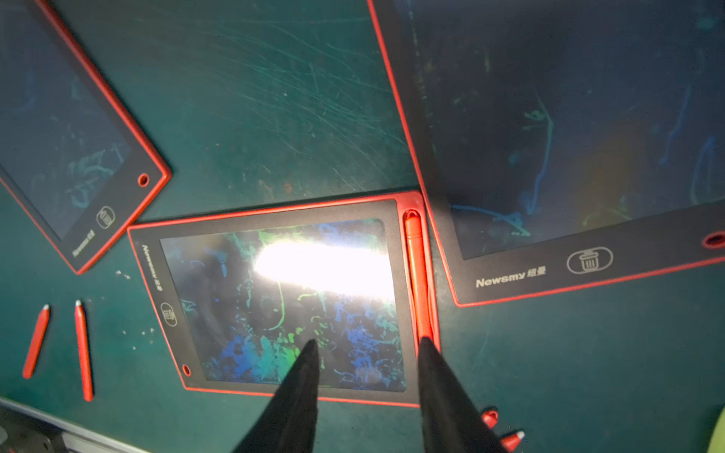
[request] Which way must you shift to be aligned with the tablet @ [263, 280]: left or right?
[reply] Left
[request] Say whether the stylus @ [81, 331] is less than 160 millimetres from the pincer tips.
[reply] No
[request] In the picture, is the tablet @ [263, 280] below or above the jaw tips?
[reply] Above
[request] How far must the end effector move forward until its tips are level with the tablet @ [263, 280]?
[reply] About 0.082 metres
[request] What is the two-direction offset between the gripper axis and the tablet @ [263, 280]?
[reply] 0.078 metres left / 0.034 metres down
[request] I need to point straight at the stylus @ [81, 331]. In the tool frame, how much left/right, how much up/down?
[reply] 0.270 metres left / 0.111 metres down
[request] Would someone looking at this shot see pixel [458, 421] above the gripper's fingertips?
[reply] No
